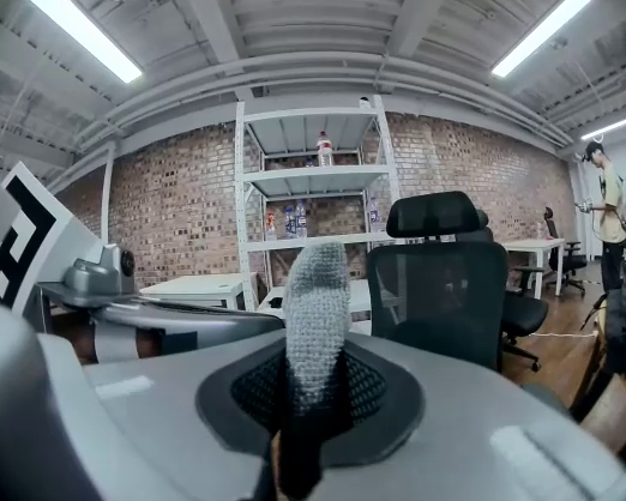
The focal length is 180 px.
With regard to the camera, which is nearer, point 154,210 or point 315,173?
point 315,173

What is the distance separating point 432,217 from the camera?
2.069ft

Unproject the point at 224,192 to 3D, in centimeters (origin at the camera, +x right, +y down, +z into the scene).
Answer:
(-86.3, -55.9, 162.0)

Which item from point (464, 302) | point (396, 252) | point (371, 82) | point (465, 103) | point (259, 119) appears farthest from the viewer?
point (465, 103)

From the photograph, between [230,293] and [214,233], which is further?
[214,233]

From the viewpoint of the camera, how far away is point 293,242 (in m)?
1.022

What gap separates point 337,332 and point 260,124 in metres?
1.347

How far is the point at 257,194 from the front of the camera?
5.274 ft

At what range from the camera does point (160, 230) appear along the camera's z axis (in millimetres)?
1638

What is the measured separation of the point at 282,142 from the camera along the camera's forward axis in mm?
1349

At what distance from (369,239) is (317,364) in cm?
101.1

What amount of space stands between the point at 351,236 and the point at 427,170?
140.5 centimetres

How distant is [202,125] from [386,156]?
6.312 feet

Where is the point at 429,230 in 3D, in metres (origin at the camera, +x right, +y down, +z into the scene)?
(0.468, -0.075, 0.647)

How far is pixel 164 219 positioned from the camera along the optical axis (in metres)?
1.631

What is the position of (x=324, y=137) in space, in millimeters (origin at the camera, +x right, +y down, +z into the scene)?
(76, -776, 1108)

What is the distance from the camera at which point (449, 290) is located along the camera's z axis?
1.729ft

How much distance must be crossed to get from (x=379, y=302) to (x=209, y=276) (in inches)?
59.99

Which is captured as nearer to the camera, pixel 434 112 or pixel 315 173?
pixel 315 173

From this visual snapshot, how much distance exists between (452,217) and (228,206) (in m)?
1.737

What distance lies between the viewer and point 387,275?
66.1cm

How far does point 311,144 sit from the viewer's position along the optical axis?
4.713ft

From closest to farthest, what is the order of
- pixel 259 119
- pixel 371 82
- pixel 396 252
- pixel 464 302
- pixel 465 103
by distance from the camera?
pixel 464 302
pixel 396 252
pixel 259 119
pixel 371 82
pixel 465 103
